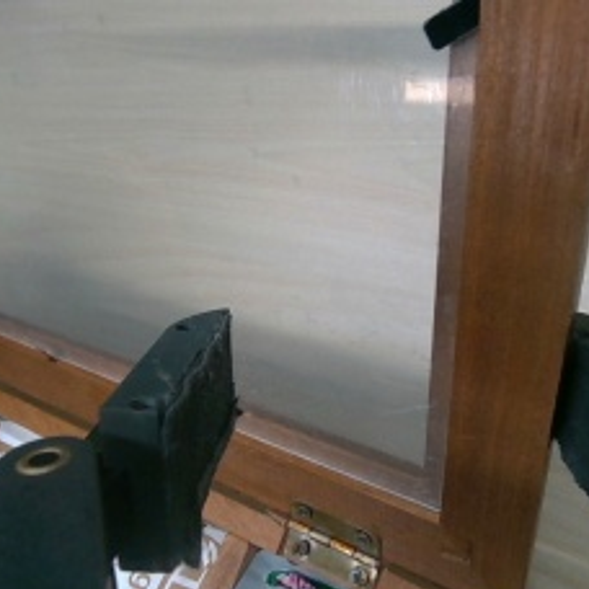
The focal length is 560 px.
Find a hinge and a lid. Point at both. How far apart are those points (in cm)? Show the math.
Hinge: at (331, 548), depth ≈ 13.2 cm
Lid: at (130, 161), depth ≈ 30.1 cm
Difference across the image ≈ 17.5 cm
Depth difference = 30.1 - 13.2 = 16.9 cm
Distance = sqrt(difference across the image^2 + depth difference^2) = sqrt(17.5^2 + 16.9^2) = 24.3 cm
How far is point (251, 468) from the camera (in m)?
0.149
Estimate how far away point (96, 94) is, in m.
0.340
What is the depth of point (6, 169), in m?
0.340
